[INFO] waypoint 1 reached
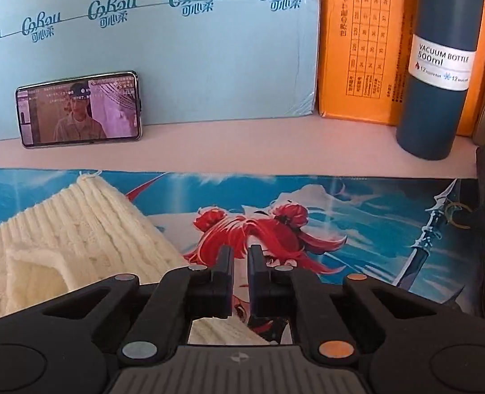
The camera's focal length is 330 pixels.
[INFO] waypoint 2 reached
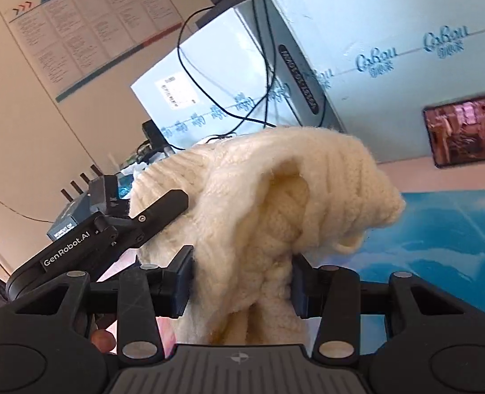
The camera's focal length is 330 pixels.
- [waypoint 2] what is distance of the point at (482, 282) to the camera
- 20.9 centimeters.
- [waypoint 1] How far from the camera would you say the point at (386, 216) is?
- 24.1 centimeters.
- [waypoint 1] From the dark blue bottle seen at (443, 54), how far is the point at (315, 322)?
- 27.9 centimeters.
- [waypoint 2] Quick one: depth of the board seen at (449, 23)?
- 25.8 centimeters.
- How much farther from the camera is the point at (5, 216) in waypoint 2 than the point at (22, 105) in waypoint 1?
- 131.8 centimeters.
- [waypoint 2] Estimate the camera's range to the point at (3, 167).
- 162.9 centimeters.
